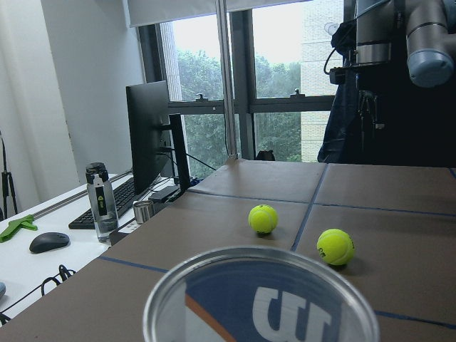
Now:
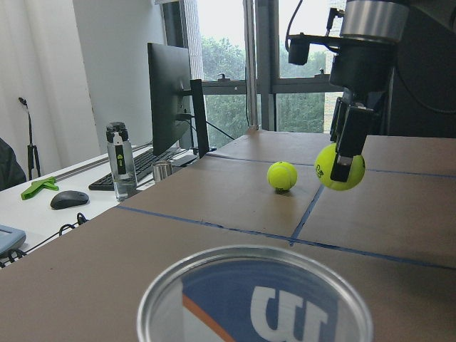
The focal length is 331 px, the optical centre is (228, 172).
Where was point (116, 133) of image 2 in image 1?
[96, 175]
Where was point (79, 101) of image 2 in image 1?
[55, 127]
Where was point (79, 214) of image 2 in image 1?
[61, 266]
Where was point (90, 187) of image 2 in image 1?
[71, 226]
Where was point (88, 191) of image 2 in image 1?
[68, 230]
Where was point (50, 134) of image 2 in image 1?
[26, 160]
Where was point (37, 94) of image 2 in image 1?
[11, 120]
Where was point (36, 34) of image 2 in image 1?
[9, 60]
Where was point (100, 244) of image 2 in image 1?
[84, 304]
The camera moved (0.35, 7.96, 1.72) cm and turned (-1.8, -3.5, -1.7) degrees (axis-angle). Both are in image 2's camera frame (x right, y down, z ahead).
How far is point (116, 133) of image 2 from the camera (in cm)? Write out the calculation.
Same point in image 1: (96, 175)
Lens distortion: small
Without the rotation = (96, 175) rotated by (1.8, 3.5, 1.7) degrees = (119, 161)
Shift in y = 161 - 133 = 28 px
Pixels from centre = 161 - 172 = -11 px
Depth = (focal length * move down - pixels from centre * move ahead) / shift = (331 * 7.96 - (-11) * 1.72) / 28 = (2634.76 - (-18.92)) / 28 = 2653.68 / 28 = 94.8 cm
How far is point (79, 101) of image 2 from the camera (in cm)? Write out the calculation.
Same point in image 1: (55, 127)
Lens distortion: small
Without the rotation = (55, 127) rotated by (1.8, 3.5, 1.7) degrees = (81, 113)
Shift in y = 113 - 101 = 12 px
Pixels from centre = 113 - 172 = -59 px
Depth = (focal length * move down - pixels from centre * move ahead) / shift = (331 * 7.96 - (-59) * 1.72) / 12 = (2634.76 - (-101.48)) / 12 = 2736.24 / 12 = 228.0 cm
